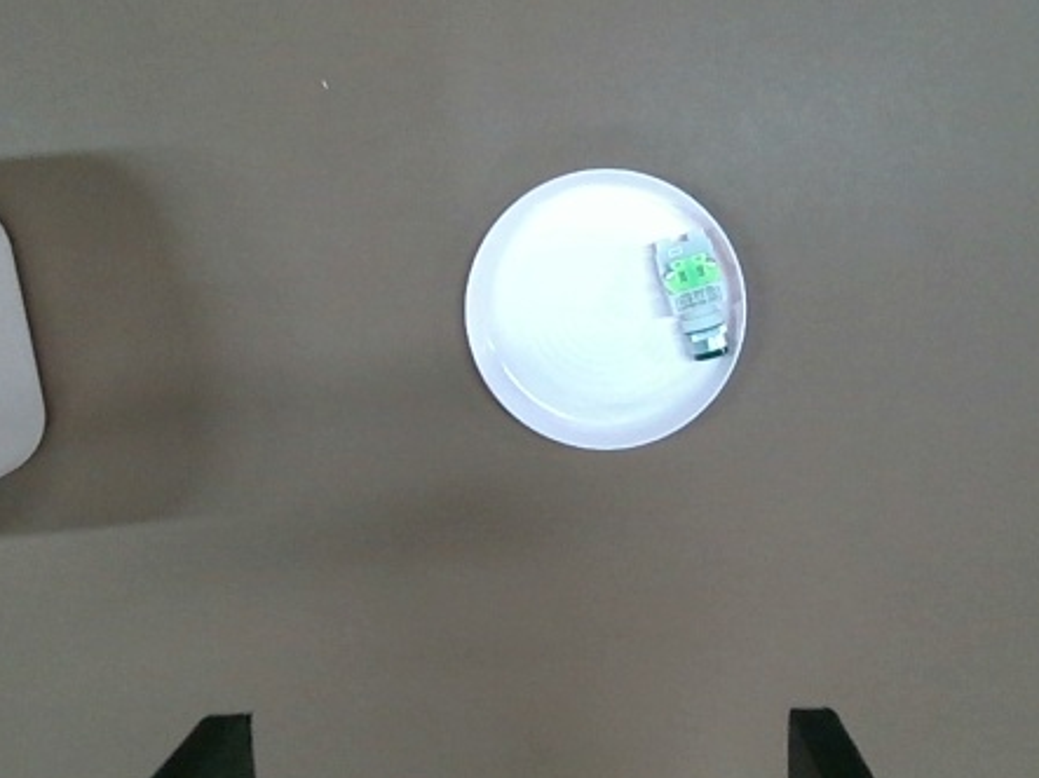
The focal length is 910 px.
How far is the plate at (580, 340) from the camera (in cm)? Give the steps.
Physical size ≈ 18.4 cm
Edges: (605, 169), (605, 448)
Apparent size = 448 - 169 = 279 px
Distance = focal length · physical size / apparent size = 910 · 18.4 / 279 = 60.0 cm
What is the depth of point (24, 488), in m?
0.642
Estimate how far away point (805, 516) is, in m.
0.634
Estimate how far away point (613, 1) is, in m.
0.575
